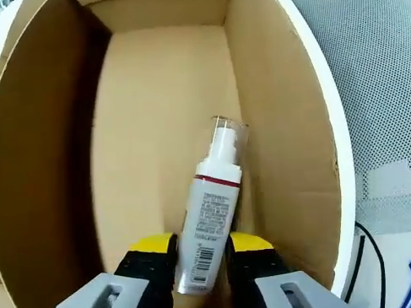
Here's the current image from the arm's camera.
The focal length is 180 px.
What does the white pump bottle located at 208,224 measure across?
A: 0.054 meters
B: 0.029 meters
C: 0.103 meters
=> B
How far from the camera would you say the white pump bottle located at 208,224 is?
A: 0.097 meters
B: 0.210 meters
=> A
